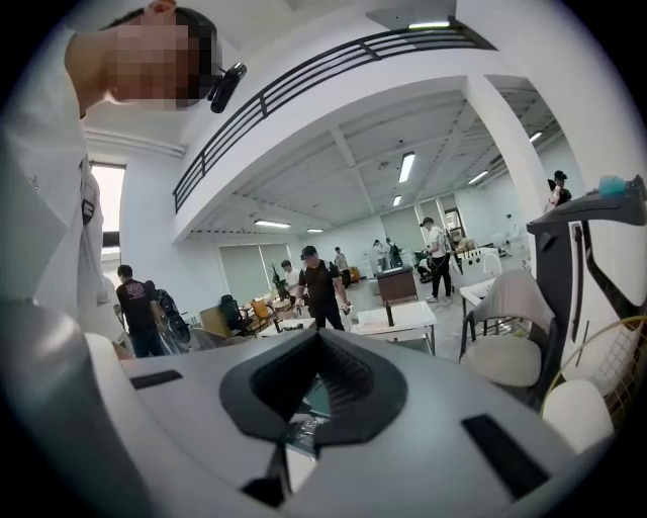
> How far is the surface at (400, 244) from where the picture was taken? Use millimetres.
4660 millimetres
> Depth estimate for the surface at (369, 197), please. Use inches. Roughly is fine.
158 inches
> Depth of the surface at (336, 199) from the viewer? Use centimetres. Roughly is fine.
391 centimetres
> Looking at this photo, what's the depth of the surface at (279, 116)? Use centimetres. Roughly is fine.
130 centimetres
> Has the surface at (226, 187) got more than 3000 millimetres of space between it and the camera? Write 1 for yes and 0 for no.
0
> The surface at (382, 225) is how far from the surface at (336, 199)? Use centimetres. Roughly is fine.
184 centimetres
